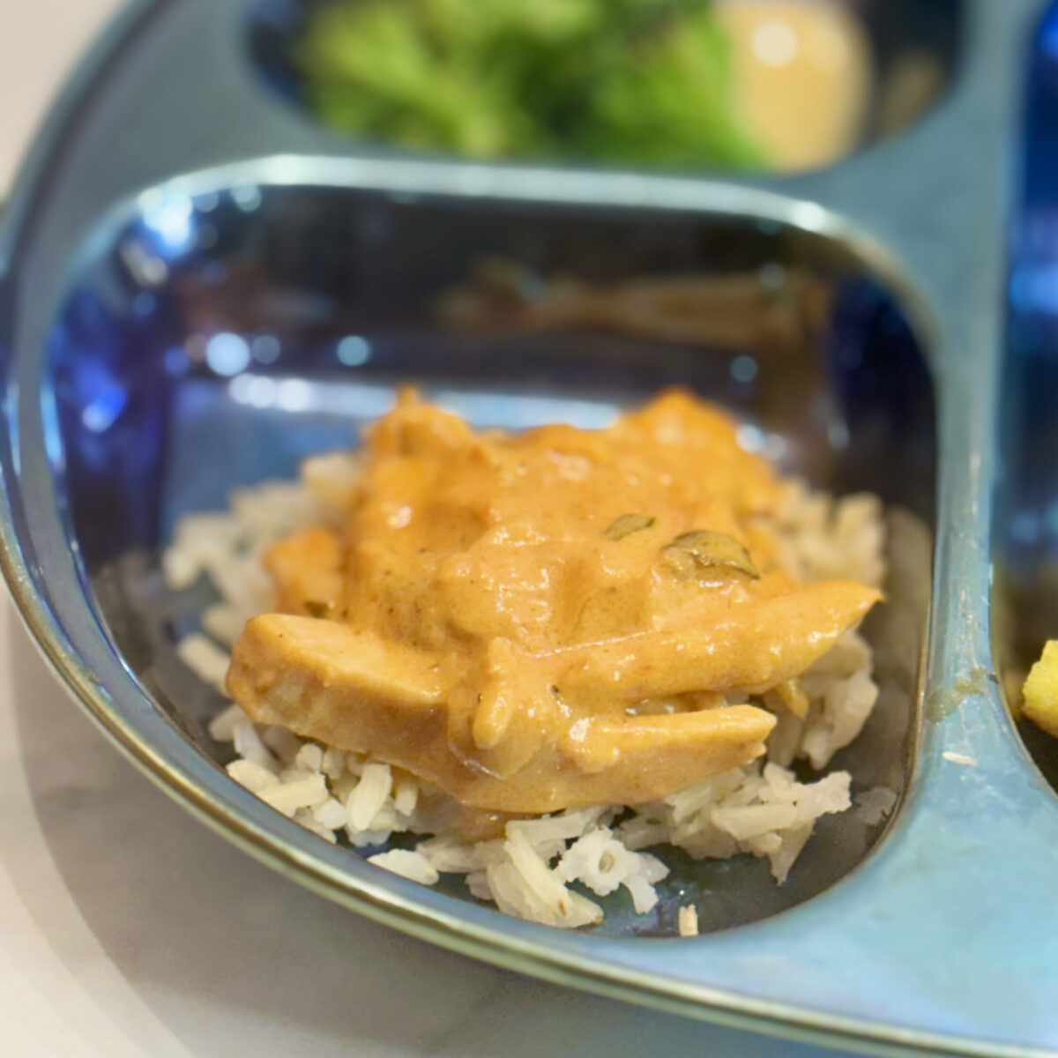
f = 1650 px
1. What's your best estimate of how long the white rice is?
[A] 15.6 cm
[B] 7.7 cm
[B] 7.7 cm
